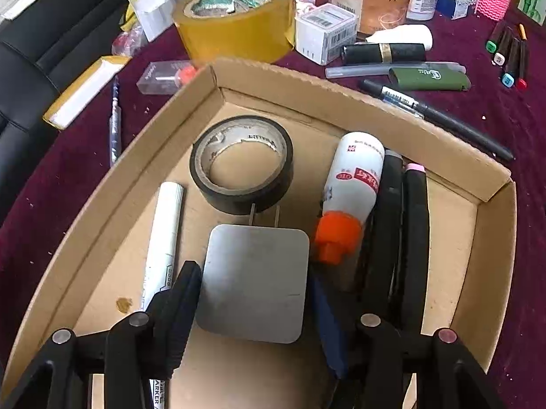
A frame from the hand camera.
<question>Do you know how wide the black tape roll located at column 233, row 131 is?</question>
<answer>0.058 metres</answer>
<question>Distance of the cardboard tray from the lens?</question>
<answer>0.106 metres</answer>
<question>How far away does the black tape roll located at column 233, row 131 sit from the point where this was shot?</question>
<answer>0.163 metres</answer>
